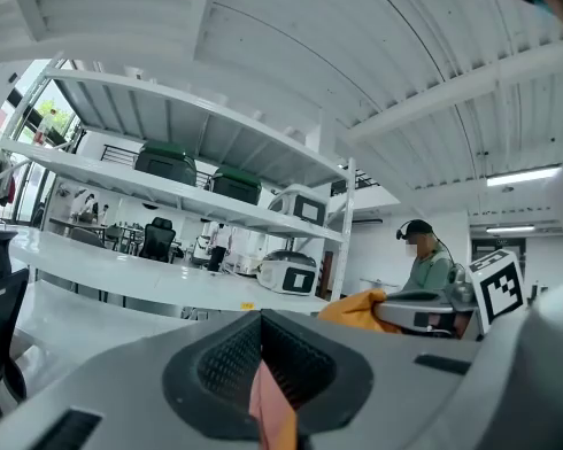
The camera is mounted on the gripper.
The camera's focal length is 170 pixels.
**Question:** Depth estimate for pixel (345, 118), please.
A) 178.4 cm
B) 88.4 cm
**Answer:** A) 178.4 cm

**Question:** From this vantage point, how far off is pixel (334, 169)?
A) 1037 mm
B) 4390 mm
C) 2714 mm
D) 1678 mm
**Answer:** A) 1037 mm

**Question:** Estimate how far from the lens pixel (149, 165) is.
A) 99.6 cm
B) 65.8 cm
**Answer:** B) 65.8 cm

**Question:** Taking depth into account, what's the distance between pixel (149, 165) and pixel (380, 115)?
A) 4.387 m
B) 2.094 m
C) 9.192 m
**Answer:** B) 2.094 m

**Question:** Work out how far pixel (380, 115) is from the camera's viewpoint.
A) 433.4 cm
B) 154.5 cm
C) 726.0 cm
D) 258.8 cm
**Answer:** B) 154.5 cm

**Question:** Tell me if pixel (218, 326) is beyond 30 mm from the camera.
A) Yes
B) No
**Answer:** A) Yes

